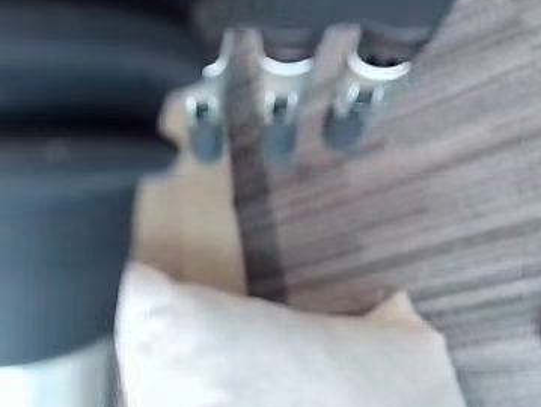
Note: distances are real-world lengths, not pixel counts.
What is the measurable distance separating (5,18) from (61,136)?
0.012m

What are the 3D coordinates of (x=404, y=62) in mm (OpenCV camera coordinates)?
(31, -33, 121)

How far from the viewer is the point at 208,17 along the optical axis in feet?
0.212

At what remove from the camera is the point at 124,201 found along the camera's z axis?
0.191 ft

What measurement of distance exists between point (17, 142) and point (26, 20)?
12 mm

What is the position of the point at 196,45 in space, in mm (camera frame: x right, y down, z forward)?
(-9, -20, 60)

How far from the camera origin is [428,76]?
0.589 metres

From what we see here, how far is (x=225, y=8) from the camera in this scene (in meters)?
0.069

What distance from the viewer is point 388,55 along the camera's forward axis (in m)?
0.119

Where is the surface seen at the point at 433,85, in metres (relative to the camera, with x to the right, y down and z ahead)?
(0.184, -0.133, 0.583)

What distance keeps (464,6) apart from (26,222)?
2.121 ft

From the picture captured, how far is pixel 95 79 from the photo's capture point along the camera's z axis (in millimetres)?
49

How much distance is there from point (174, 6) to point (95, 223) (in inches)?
1.09

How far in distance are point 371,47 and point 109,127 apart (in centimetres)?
8.1

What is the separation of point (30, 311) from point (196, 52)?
0.129 ft

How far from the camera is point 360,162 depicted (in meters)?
0.586

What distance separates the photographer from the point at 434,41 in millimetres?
600

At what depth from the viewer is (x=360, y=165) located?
58.5 centimetres
